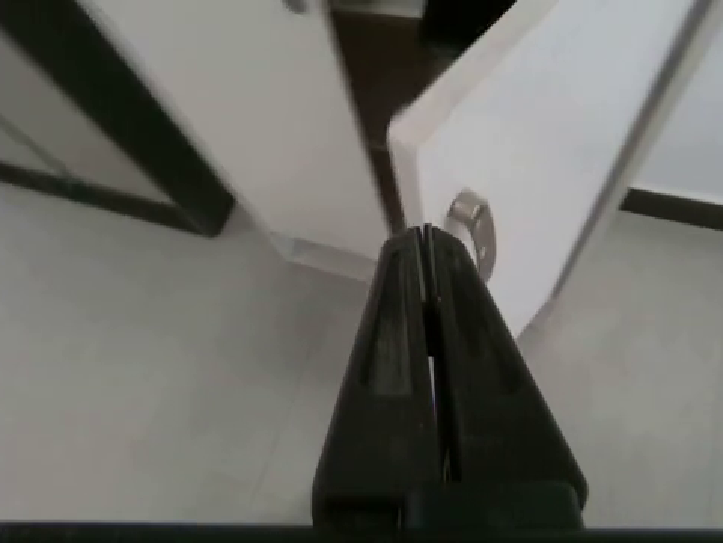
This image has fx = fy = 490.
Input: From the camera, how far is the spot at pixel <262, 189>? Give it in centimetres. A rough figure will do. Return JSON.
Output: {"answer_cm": 88}
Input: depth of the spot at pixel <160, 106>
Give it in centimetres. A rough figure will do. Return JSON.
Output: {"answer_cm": 92}
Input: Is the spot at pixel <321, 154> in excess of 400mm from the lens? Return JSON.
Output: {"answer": true}
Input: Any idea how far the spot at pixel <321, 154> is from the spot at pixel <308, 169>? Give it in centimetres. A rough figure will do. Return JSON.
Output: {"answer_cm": 6}
